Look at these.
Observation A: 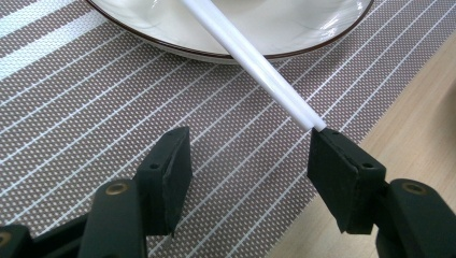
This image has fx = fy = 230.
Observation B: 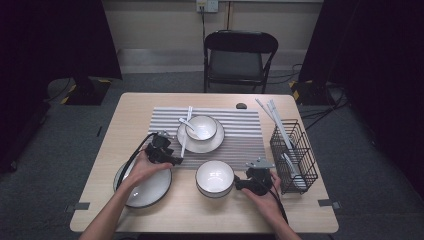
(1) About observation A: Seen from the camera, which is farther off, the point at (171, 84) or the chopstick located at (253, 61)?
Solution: The point at (171, 84).
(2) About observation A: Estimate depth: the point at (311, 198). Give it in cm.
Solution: 12.0 cm.
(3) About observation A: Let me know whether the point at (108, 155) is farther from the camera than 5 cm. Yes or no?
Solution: Yes.
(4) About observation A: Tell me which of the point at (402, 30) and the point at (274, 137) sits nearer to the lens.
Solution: The point at (274, 137).
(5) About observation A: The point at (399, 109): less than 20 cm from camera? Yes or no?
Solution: Yes.
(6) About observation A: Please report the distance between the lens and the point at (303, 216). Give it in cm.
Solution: 11.6 cm.
